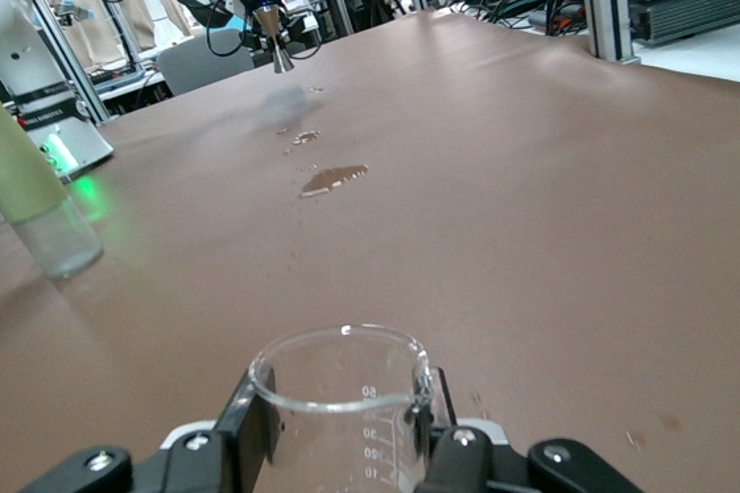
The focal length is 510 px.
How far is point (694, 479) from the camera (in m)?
0.215
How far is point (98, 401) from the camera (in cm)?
38.6
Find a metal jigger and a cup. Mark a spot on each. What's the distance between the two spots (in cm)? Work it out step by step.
Metal jigger: at (268, 12), depth ≈ 98.0 cm
Cup: at (344, 390), depth ≈ 16.1 cm
Difference in the image plane ≈ 47.5 cm
Depth difference = 98.0 − 16.1 = 81.9 cm
Total distance = √(difference in the image plane² + depth difference²) = √(47.5² + 81.9²) = 94.7 cm
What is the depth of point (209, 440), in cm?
11.4
